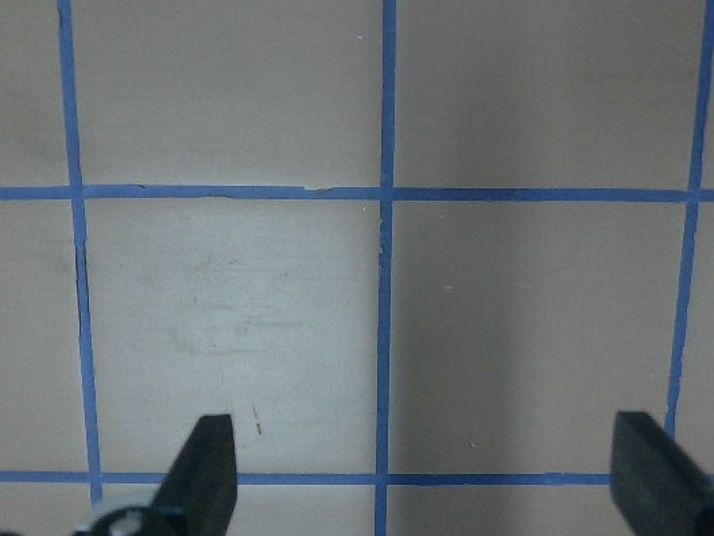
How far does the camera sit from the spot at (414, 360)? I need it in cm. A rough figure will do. about 51 centimeters
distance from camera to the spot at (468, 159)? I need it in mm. about 480 millimeters
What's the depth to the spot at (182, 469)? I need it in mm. about 119 millimeters
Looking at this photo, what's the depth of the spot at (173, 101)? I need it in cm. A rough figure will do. about 48 centimeters
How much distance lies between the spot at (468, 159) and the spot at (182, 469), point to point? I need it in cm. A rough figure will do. about 40 centimeters
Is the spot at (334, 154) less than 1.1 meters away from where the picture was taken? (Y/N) Y
